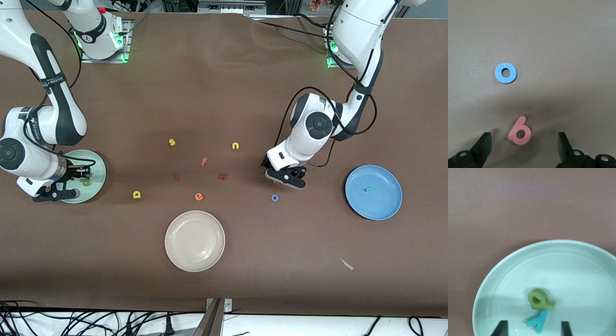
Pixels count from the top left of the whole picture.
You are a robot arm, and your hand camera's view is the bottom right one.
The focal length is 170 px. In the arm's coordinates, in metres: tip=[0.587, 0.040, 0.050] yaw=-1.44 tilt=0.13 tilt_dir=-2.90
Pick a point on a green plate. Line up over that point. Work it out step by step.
Green plate: pixel (611, 295)
Where the gripper would land: (536, 309)
Offset right in the picture ≈ 0.091 m
Offset up in the picture ≈ 0.016 m
Picture right, in the arm's axes = (cos(yaw), sin(yaw)) = (cos(-1.44), sin(-1.44)) = (0.130, -0.991)
Picture up, in the arm's axes = (-sin(yaw), cos(yaw)) = (0.991, 0.130)
Move = offset right × picture right + offset up × picture up = 0.091 × (0.130, -0.991) + 0.016 × (0.991, 0.130) = (0.028, -0.088) m
Target = tip + move = (0.587, 0.040) + (0.028, -0.088) = (0.615, -0.048) m
Length of the move = √(0.028² + (-0.088)²) = 0.092 m
Lined up already (within 0.02 m)? 0.092 ≥ 0.02, so no
